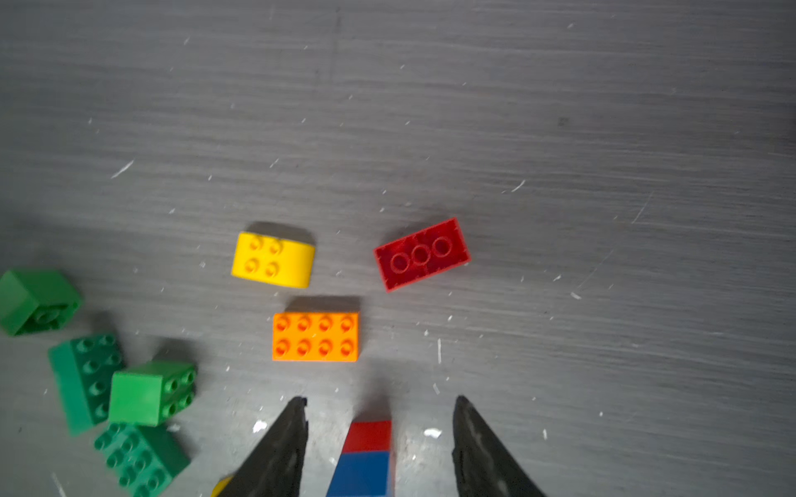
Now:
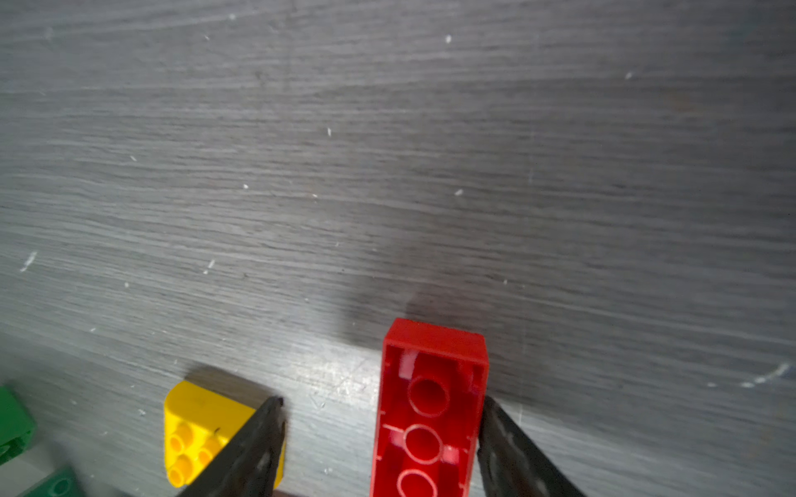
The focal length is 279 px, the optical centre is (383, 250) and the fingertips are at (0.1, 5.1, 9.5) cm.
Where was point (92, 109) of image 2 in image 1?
[206, 80]
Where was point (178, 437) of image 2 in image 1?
[256, 241]
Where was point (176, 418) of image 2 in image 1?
[251, 235]
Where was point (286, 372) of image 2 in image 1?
[319, 218]
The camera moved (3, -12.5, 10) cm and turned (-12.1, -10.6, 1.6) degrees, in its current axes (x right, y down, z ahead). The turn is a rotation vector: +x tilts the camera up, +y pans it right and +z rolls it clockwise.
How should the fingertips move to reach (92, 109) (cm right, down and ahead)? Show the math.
Same point in image 1: (206, 80)
Lens distortion: small
Without the rotation = (206, 80) rotated by (12.1, 10.6, -1.6) degrees = (245, 15)
Shift in x = 245 − 92 = 153 px
Pixels from centre = 245 − 383 = -138 px
Depth = (focal length × move right − pixels from centre × move ahead) ÷ shift = (279 × 3 − (-138) × 10) ÷ 153 = (837 − (-1380)) ÷ 153 = 2217 ÷ 153 = 14.5 cm
Right of the camera ≈ -15.2 cm
Down from the camera ≈ -6.9 cm
Offset = (right, down, depth) − fingertips = (-15.2, -6.9, 14.5) − (0.1, 5.1, 9.5) = (-15.3, -12.0, 5.0) cm
Between the fingers? no
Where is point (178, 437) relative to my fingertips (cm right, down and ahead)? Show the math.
Same point in image 1: (256, 241)
Lens distortion: small
Without the rotation = (256, 241) rotated by (12.1, 10.6, -1.6) degrees = (311, 186)
Shift in y = 186 − 437 = -251 px
Pixels from centre = 186 − 250 = -64 px
Depth = (focal length × move down − pixels from centre × move ahead) ÷ shift = (279 × (-12.5) − (-64) × 10) ÷ (-251) = (-3487.5 − (-640)) ÷ (-251) = -2847.5 ÷ (-251) = 11.3 cm
Right of the camera ≈ -8.3 cm
Down from the camera ≈ 7.1 cm
Offset = (right, down, depth) − fingertips = (-8.3, 7.1, 11.3) − (0.1, 5.1, 9.5) = (-8.4, 2.0, 1.8) cm
Between the fingers? no
